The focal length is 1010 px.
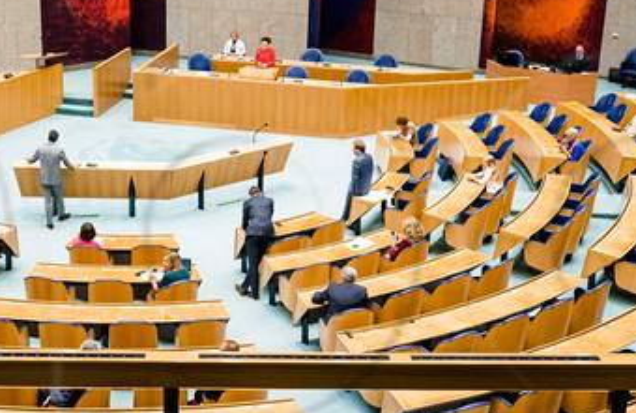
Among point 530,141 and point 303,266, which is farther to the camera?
point 530,141

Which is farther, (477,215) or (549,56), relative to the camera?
(549,56)

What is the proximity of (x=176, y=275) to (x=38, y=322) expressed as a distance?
1.79 m

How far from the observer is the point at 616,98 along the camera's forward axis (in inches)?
671

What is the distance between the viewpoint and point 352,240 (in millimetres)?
11420

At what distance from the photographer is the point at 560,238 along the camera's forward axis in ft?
37.9

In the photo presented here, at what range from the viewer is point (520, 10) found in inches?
873

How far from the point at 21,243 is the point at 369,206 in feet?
14.0

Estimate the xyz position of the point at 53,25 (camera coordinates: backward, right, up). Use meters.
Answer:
(-20.22, -5.41, 3.71)

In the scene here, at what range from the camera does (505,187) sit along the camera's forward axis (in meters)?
12.7

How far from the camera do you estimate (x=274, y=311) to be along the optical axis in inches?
417

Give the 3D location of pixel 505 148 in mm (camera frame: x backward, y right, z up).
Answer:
(-14701, 2656, 836)

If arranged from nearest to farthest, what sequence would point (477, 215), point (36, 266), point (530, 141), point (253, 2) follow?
1. point (36, 266)
2. point (477, 215)
3. point (530, 141)
4. point (253, 2)

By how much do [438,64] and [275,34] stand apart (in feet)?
11.7

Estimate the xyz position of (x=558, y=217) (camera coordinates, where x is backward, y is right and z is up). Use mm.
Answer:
(-12305, 2821, -121)

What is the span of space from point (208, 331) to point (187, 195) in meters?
5.42

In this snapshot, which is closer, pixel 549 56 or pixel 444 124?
pixel 444 124

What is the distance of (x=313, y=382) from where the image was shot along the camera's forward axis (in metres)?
3.93

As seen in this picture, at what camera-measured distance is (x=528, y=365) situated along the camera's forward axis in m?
4.08

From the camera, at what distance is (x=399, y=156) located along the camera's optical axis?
1441 cm

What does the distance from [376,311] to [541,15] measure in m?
14.3

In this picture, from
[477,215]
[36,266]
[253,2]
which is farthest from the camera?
[253,2]

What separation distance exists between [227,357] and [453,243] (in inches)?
345
